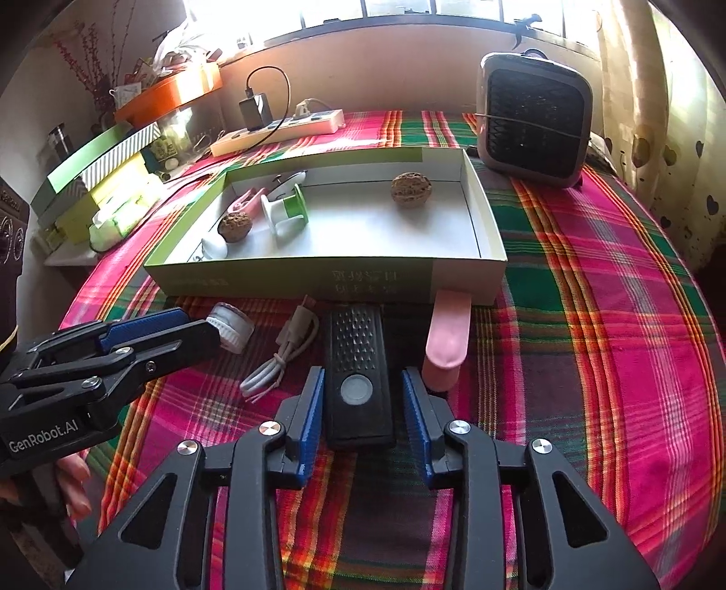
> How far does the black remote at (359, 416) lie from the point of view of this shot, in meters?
0.100m
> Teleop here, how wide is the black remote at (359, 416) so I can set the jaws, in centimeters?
2.5cm
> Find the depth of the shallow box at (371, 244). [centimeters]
18.9cm
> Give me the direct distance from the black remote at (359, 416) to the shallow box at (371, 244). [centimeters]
12.2cm
